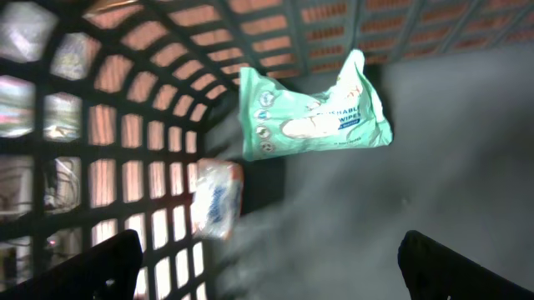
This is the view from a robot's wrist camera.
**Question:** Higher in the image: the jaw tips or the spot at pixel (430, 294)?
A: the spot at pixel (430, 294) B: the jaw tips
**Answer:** B

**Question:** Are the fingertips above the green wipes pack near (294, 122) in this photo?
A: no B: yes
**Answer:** A

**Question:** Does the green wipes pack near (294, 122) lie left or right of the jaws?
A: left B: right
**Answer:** B

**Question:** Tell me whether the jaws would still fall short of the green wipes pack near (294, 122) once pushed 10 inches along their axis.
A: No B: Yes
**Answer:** A

